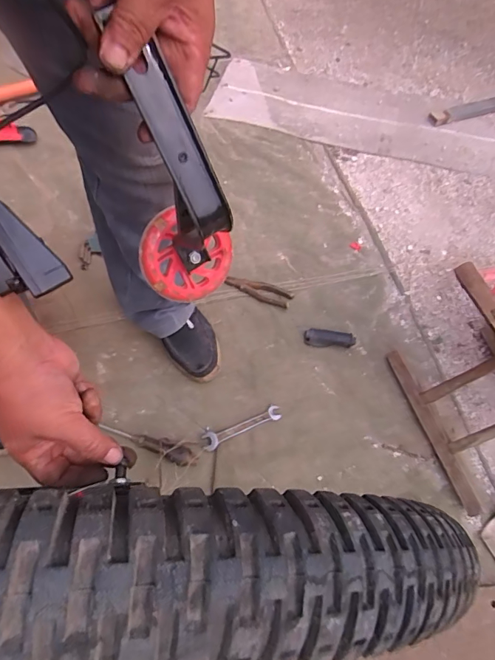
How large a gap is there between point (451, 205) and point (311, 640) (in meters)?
1.167

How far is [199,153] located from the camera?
12.80 inches

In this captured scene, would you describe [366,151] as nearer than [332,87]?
Yes

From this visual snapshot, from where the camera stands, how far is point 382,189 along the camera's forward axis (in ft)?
3.704

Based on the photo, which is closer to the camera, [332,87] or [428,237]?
[428,237]

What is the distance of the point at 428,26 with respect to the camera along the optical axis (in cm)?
153.1

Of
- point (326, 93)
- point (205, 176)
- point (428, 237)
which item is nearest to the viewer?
point (205, 176)

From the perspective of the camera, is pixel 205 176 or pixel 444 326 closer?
pixel 205 176

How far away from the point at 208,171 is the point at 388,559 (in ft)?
0.943

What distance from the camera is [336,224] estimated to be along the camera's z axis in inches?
41.87

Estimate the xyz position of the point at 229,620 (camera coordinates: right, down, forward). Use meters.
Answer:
(-0.005, 0.082, 0.120)

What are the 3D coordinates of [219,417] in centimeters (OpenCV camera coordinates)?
(-5.3, 16.4, 79.4)

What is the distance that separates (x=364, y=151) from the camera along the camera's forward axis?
3.948ft

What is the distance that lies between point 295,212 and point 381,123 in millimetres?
449

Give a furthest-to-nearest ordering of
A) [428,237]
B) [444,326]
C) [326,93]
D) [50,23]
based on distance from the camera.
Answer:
1. [326,93]
2. [428,237]
3. [444,326]
4. [50,23]

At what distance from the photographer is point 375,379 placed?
857mm

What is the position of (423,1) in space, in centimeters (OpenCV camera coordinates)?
(66.9, -124.6, 160.7)

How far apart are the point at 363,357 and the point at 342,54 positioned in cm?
111.7

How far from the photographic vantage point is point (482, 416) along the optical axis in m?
0.819

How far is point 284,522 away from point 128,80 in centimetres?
29.0

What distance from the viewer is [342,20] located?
1488 mm

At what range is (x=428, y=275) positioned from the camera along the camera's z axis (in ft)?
3.281

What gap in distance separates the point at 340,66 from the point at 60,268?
143.3 cm
